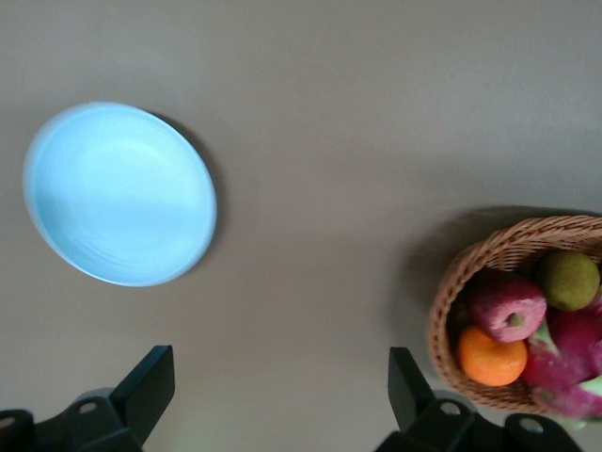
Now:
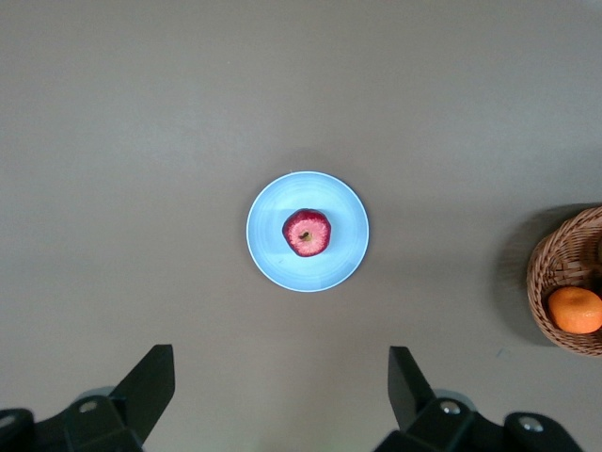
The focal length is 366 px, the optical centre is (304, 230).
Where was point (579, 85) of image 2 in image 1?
[561, 23]
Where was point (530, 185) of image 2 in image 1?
[463, 170]
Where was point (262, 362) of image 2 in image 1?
[73, 366]
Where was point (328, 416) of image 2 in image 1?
[163, 437]
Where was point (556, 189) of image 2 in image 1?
[497, 181]
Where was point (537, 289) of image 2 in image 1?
[440, 320]
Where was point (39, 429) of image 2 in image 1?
on the gripper
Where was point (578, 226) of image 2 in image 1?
[512, 241]
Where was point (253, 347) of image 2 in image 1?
[58, 347]
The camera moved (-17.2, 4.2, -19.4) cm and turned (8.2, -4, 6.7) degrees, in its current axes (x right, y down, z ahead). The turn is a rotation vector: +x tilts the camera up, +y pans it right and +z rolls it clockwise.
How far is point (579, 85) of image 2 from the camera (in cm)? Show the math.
In image 1: (561, 23)
Lens distortion: small
With the camera's turn undone = (561, 23) rotated by (-8.2, 4, -6.7) degrees = (557, 51)
Shift in y = 51 - 85 = -34 px
Pixels from centre = 51 - 230 = -179 px
Depth = (focal length * move down - pixels from centre * move ahead) / shift = (366 * 4.2 - (-179) * (-19.4)) / (-34) = (1537.2 - 3472.6) / (-34) = -1935.4 / (-34) = 56.9 cm
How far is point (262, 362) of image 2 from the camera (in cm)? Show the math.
In image 1: (73, 366)
Lens distortion: small
With the camera's turn undone = (73, 366) rotated by (-8.2, 4, -6.7) degrees = (113, 448)
Shift in x = 113 - 262 = -149 px
Pixels from centre = 113 - 304 = -191 px
Depth = (focal length * move right - pixels from centre * move ahead) / shift = (366 * (-17.2) - (-191) * (-19.4)) / (-149) = (-6295.2 - 3705.4) / (-149) = -10000.6 / (-149) = 67.1 cm
